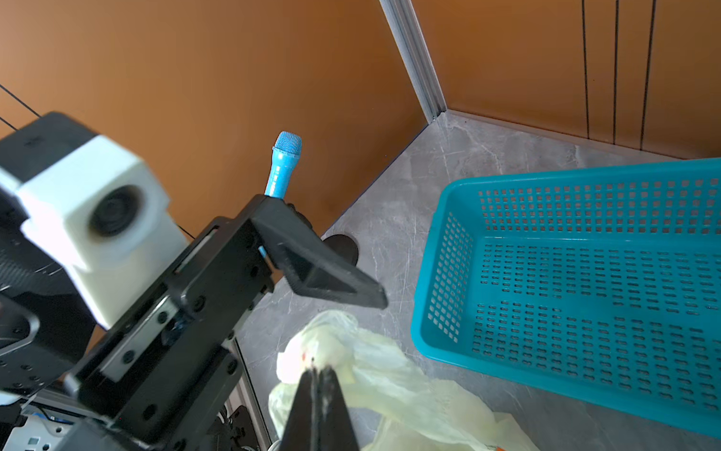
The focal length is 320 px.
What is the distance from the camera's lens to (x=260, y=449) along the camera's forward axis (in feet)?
1.79

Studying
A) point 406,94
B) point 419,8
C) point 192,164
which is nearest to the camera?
point 192,164

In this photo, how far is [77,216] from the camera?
9.2 centimetres

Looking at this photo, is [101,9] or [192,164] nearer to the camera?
[101,9]

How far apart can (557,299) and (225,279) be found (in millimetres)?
462

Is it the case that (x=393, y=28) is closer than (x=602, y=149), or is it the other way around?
(x=602, y=149)

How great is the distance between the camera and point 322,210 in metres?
0.79

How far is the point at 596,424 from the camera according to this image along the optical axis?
1.321ft

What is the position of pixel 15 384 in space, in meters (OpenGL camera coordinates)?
(-0.252, -0.109, -0.209)

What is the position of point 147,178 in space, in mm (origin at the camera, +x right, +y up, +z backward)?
(-83, 17, -114)

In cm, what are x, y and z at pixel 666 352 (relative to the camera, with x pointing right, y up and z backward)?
(33.0, -12.8, -40.9)

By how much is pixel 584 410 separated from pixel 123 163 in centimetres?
50.2

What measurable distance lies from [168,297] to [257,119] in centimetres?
52.5

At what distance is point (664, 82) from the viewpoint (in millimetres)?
473

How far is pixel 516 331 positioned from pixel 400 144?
49.9cm

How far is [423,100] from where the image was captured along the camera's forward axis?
0.82 m

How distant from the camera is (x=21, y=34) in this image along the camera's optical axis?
37.2 centimetres

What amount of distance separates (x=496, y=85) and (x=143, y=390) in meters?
0.72

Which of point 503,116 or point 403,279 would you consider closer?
point 403,279

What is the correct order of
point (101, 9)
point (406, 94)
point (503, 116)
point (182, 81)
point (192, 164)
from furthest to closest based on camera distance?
point (406, 94) > point (503, 116) > point (192, 164) > point (182, 81) > point (101, 9)

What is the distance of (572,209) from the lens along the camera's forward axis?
488 millimetres

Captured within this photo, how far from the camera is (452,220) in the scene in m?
0.53

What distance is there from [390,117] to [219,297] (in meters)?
0.70
